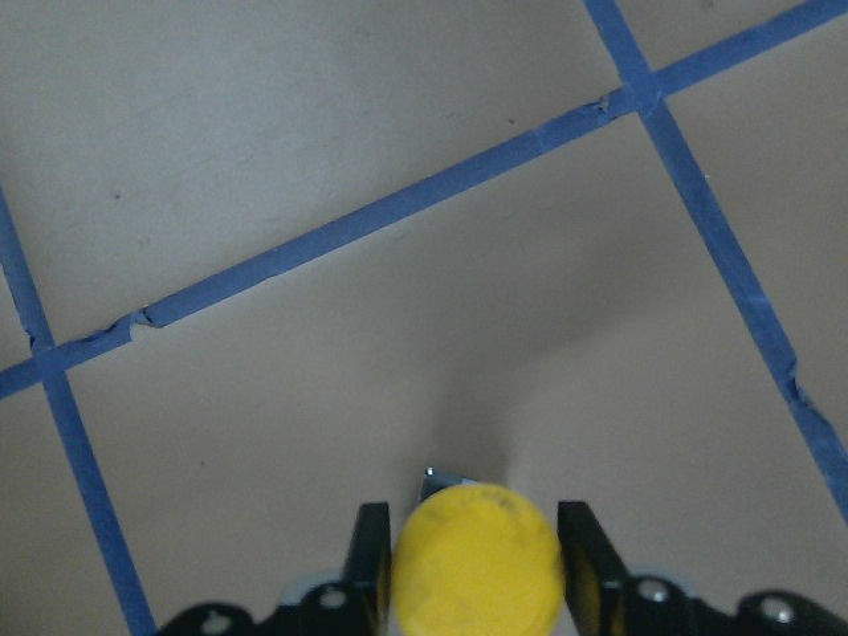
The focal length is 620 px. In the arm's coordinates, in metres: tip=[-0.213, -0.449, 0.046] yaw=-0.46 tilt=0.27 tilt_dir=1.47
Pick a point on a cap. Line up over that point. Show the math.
Cap: pixel (476, 562)
Where the gripper would land: (472, 539)
Offset right in the picture ≈ 0.002 m
Offset up in the picture ≈ -0.004 m
Picture right, in the arm's axes = (cos(yaw), sin(yaw)) = (cos(-0.46), sin(-0.46)) = (0.896, -0.444)
Picture up, in the arm's axes = (-sin(yaw), cos(yaw)) = (0.444, 0.896)
Move = offset right × picture right + offset up × picture up = 0.002 × (0.896, -0.444) + (-0.004) × (0.444, 0.896) = (0.000, -0.004) m
New position = tip + move = (-0.213, -0.449) + (0.000, -0.004) = (-0.213, -0.453) m
Length of the move = √(0.000² + (-0.004)²) = 0.004 m
Lined up before the move (within 0.02 m)? 0.004 < 0.02, so yes
